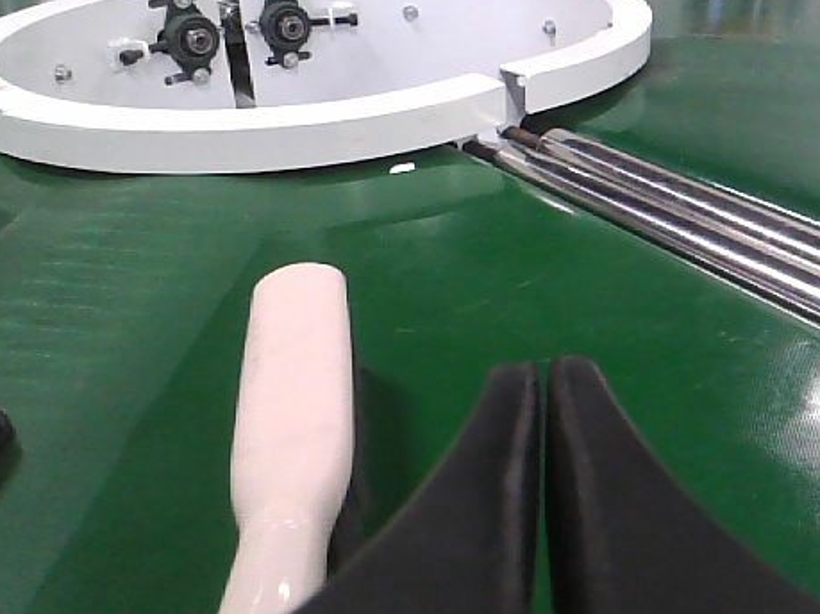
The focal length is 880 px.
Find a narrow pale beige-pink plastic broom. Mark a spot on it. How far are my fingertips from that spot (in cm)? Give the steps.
Where the fingertips would meet: pixel (541, 423), depth ≈ 12.0 cm
Narrow pale beige-pink plastic broom: pixel (295, 414), depth ≈ 28.5 cm
Ahead = object depth − fingertip depth = 28.5 − 12.0 = 16.5 cm
Right of the fingertips ≈ -7.9 cm
Down from the fingertips ≈ 3.8 cm
Total distance = √(ahead² + right² + down²) = √(16.5² + (-7.9)² + 3.8²) = 18.7 cm
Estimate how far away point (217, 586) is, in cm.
29.6
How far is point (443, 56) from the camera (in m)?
1.121
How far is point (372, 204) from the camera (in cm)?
56.1
